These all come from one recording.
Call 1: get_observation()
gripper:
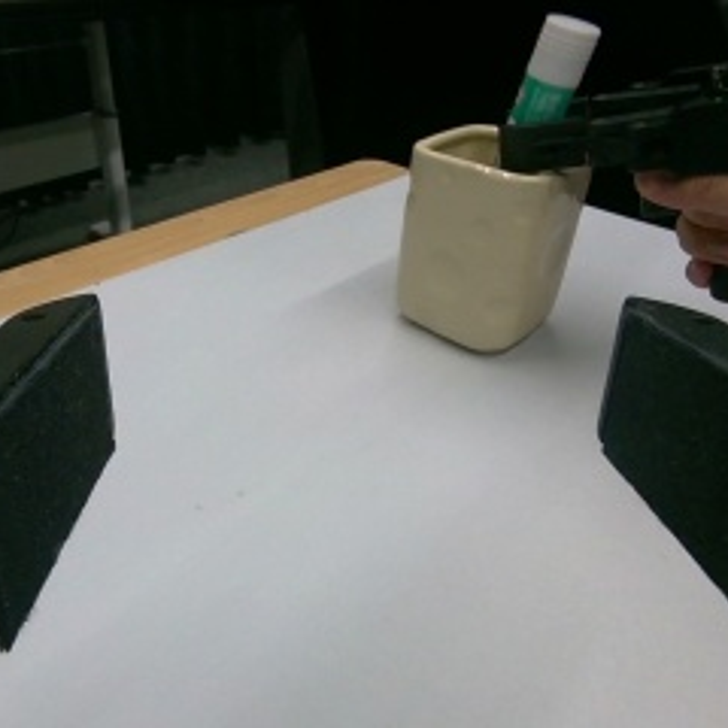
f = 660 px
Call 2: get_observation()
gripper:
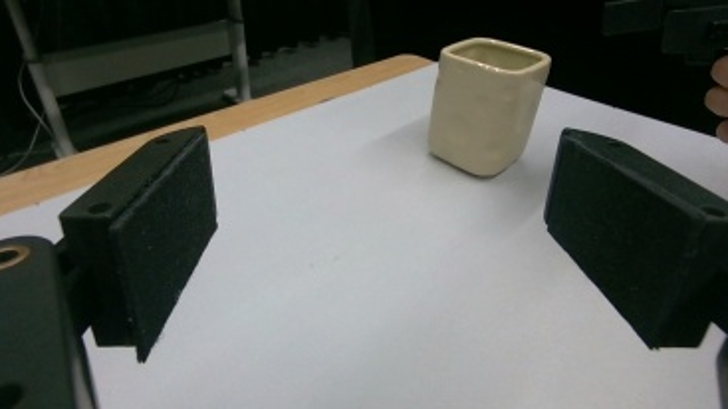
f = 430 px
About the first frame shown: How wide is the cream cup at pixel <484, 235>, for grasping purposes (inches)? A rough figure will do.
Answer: 4in
